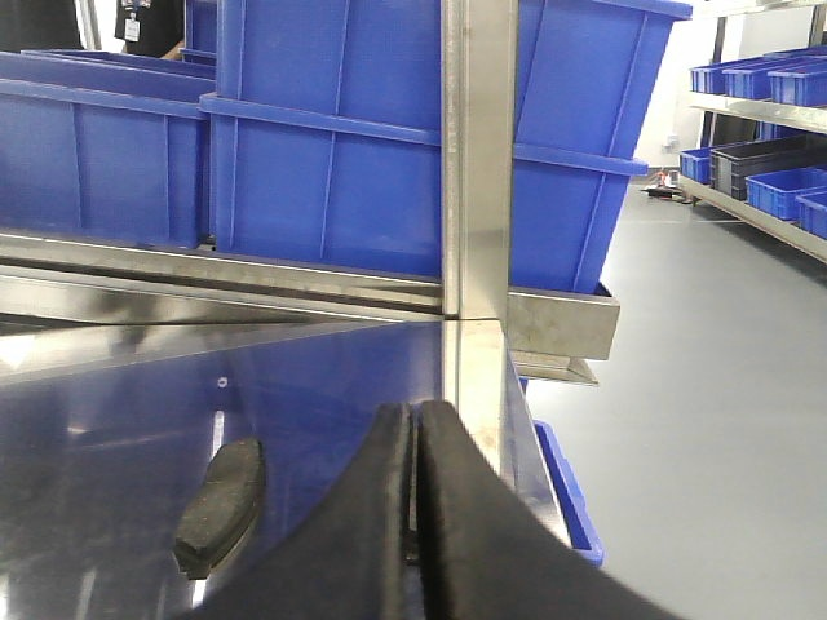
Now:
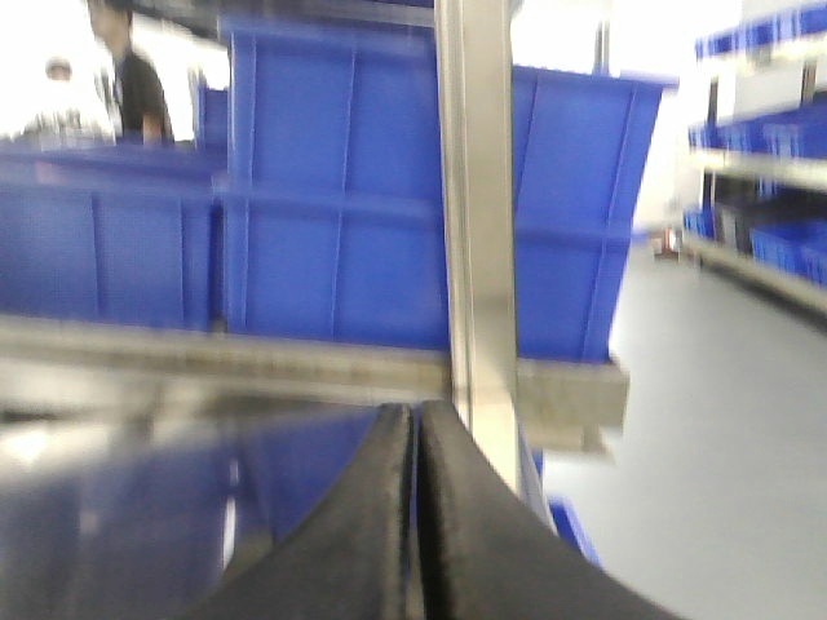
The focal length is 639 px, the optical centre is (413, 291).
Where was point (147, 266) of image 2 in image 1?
[132, 179]
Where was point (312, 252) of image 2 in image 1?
[303, 170]
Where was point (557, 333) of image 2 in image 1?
[550, 264]
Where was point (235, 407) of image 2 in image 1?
[223, 325]
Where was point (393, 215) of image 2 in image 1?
[388, 134]
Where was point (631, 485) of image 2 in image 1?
[609, 418]
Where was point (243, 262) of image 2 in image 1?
[232, 178]
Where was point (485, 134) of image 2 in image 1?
[488, 49]
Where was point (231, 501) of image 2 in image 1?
[219, 414]
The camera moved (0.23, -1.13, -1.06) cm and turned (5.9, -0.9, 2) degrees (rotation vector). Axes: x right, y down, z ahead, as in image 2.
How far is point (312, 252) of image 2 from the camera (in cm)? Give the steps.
In image 1: (303, 170)
Lens distortion: small
With the camera's turn undone = (303, 170) rotated by (-5.9, 0.9, -2) degrees = (312, 241)
Disparity in y = 241 - 252 = -11 px
Pixels from centre = 241 - 291 = -50 px
Depth = (focal length · move down - pixels from centre · move ahead) / disparity = (639 · (-1.13) - (-50) · (-1.06)) / (-11) = (-722.07 - 53) / (-11) = -775.07 / (-11) = 70.5 cm
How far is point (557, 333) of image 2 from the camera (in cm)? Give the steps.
In image 1: (550, 264)
Lens distortion: small
With the camera's turn undone = (550, 264) rotated by (-5.9, 0.9, -2) degrees = (561, 325)
Disparity in y = 325 - 333 = -8 px, too small to triangulate
Depth ≈ 74.5 cm
